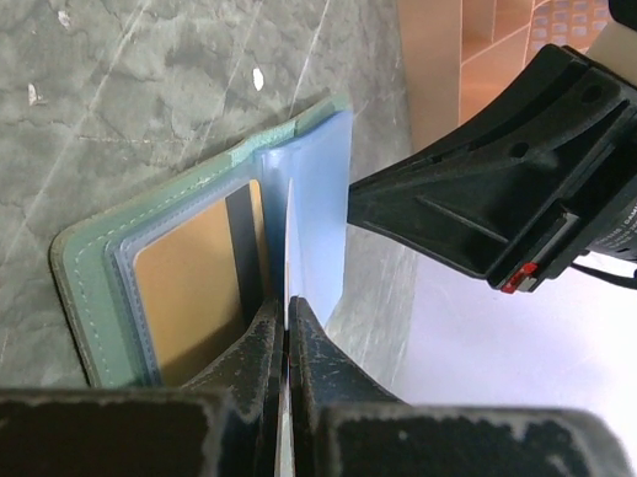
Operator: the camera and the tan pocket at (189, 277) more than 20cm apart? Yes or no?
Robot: no
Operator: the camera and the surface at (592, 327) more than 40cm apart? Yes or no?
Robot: yes
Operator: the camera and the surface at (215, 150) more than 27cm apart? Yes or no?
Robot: no
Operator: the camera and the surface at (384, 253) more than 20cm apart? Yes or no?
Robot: yes
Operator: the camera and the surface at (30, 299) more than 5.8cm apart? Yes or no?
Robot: yes
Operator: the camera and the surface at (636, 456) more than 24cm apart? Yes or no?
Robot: yes
